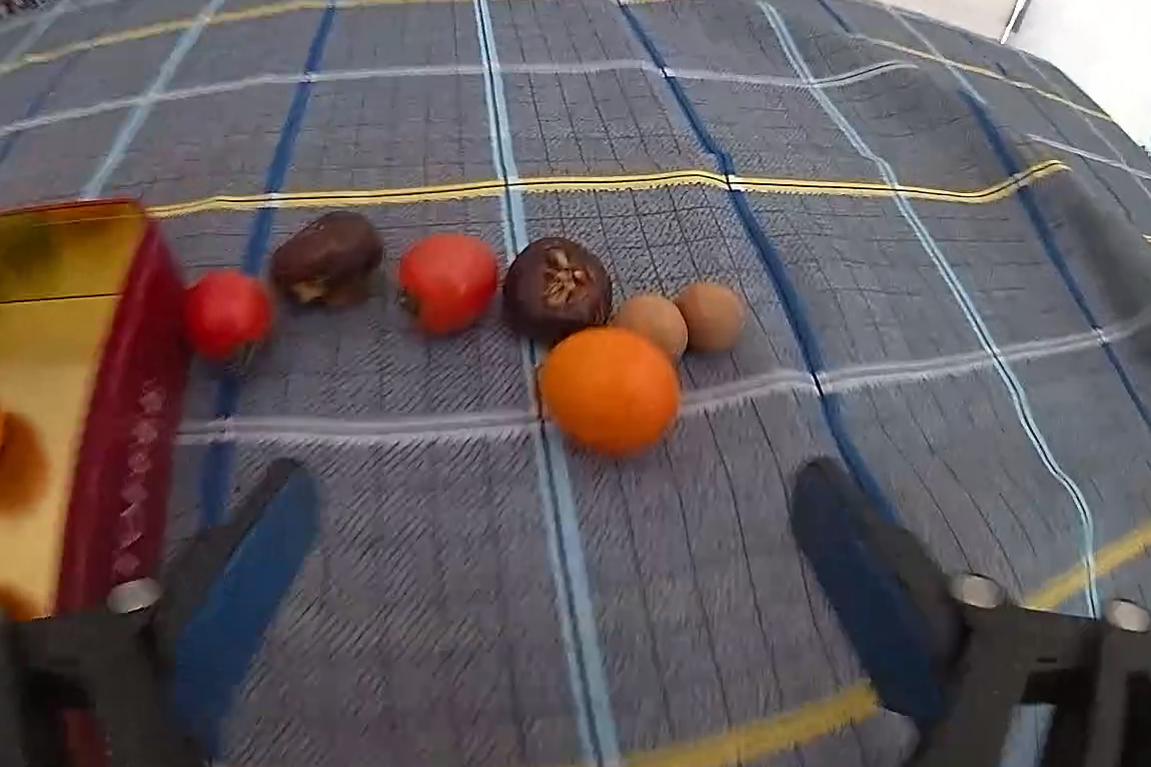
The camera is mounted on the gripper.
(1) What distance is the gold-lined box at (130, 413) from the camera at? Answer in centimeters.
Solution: 13.8 cm
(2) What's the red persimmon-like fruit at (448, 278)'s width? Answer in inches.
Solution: 1.3 in
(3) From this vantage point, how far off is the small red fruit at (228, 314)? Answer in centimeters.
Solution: 17.5 cm
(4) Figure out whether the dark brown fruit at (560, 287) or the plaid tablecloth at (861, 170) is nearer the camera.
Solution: the dark brown fruit
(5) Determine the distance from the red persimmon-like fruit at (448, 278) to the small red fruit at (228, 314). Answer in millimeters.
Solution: 72 mm
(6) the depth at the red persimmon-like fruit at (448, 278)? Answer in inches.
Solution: 7.5 in
